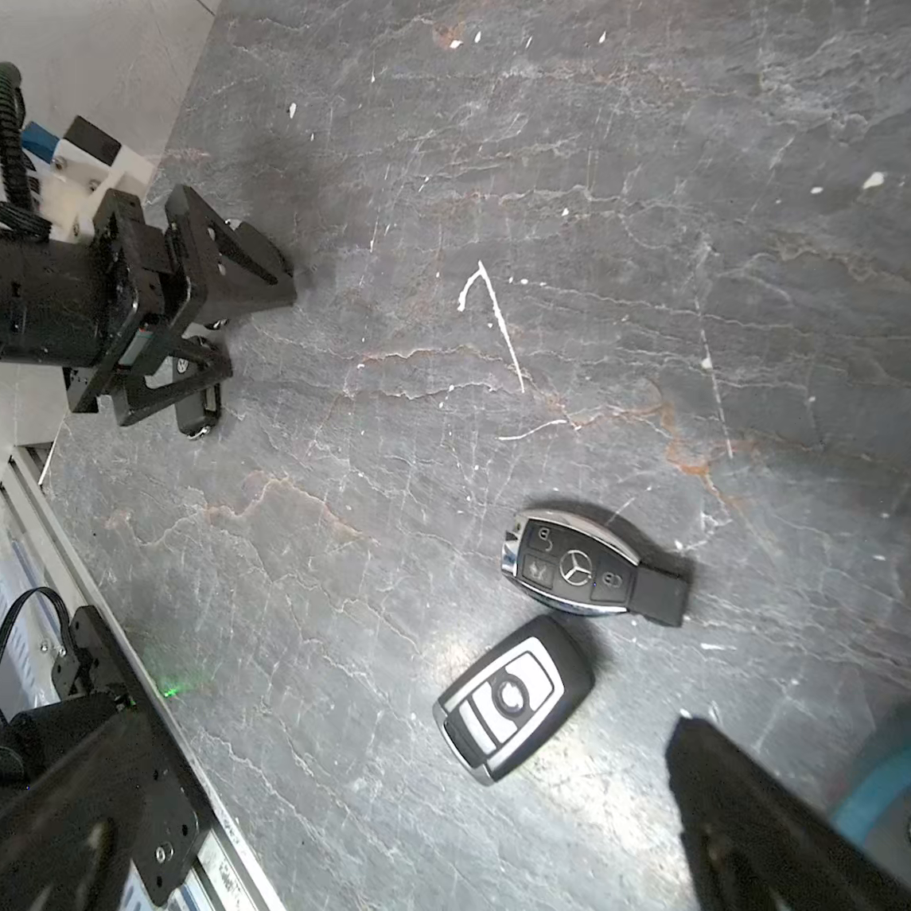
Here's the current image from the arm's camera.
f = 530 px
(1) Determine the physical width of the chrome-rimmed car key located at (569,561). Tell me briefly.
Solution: Just about 3.3 cm.
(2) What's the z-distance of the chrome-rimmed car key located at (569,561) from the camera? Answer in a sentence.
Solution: Its depth is about 21.7 cm.
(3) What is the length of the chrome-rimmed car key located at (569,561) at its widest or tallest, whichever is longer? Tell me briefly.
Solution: close to 7.2 cm
